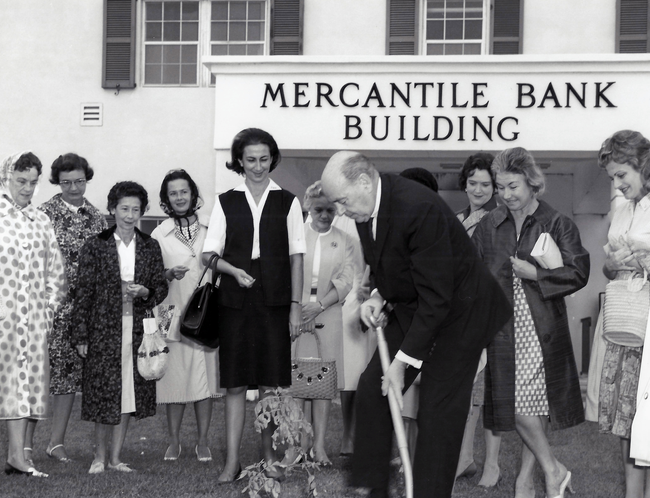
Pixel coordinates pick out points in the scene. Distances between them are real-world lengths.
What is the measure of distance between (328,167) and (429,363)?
2.53 ft

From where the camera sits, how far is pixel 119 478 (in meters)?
4.69

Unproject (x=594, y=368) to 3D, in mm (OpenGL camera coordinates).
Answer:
(1173, -521, -4092)

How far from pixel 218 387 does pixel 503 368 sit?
8.54 ft

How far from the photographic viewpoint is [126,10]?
10864 millimetres

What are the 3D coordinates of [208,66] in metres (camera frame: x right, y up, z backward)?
(-1.10, 1.73, -9.13)

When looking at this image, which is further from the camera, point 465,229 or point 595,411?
point 595,411

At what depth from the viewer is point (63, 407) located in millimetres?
5551

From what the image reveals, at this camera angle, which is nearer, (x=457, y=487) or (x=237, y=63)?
(x=457, y=487)

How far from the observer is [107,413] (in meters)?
4.92

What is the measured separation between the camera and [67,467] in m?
5.13

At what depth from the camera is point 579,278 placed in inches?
156

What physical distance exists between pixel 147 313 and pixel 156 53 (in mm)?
7070

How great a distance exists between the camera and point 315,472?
4737 mm

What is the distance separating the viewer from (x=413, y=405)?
4.39 m

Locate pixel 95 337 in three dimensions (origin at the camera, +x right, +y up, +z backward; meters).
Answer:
(-1.20, -0.46, -5.00)

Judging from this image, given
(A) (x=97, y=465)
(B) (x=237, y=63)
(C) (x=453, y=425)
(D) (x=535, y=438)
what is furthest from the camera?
(B) (x=237, y=63)

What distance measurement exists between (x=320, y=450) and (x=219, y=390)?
1294mm

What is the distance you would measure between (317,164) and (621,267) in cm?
610

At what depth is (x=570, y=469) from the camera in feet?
17.0

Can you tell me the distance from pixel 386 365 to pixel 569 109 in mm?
6112

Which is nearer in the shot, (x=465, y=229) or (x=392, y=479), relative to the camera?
(x=465, y=229)

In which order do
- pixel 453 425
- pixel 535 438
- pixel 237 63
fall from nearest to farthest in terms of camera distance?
1. pixel 453 425
2. pixel 535 438
3. pixel 237 63
